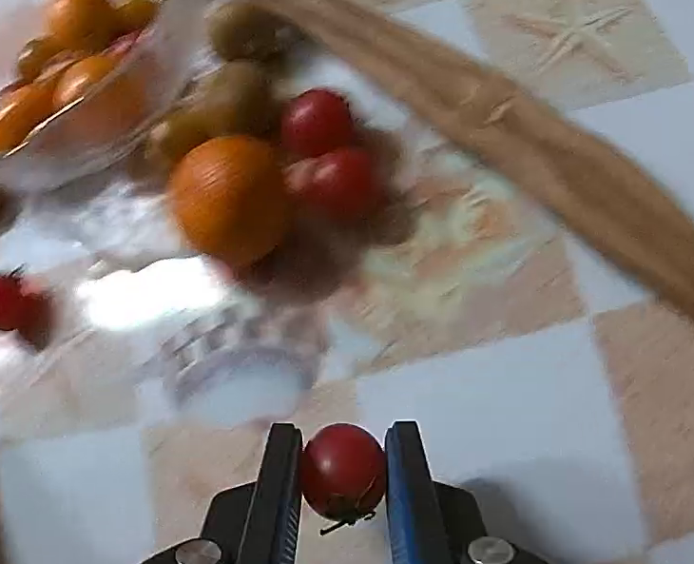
[request] How far does pixel (175, 51) lie from the point of view of this shot?
A) 0.68 metres
B) 0.18 metres
C) 0.34 metres
D) 1.32 metres
[reply] B) 0.18 metres
[request] What is the depth value of pixel (363, 64)?
A) 0.18 metres
B) 0.61 metres
C) 0.33 metres
[reply] A) 0.18 metres
[request] In this image, is pixel (10, 462) over 0.07 metres away from the camera?
A) Yes
B) No
[reply] A) Yes
[request] How far into the scene is pixel (415, 115), counting from the camera?
A) 0.18 metres
B) 0.43 metres
C) 0.28 metres
D) 0.12 metres
[reply] A) 0.18 metres
